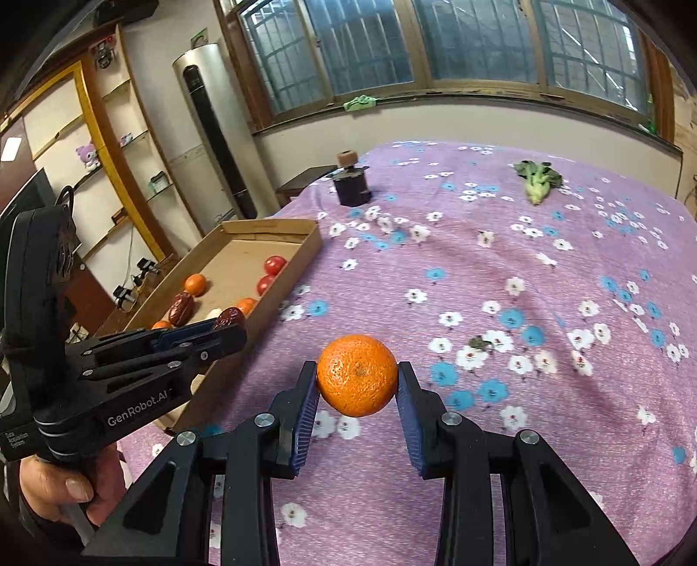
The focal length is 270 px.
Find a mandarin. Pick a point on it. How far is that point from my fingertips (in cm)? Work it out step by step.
Where the fingertips would meet: at (357, 373), depth ≈ 12.9 cm
Mandarin: at (356, 374), depth ≈ 10.4 cm
Ahead = object depth − fingertip depth = 10.4 − 12.9 = -2.5 cm
Right of the fingertips ≈ -0.1 cm
Down from the fingertips ≈ -0.7 cm
Total distance = √(ahead² + right² + down²) = √((-2.5)² + (-0.1)² + (-0.7)²) = 2.6 cm
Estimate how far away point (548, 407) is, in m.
0.15
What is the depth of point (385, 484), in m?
0.14
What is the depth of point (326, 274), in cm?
31.8
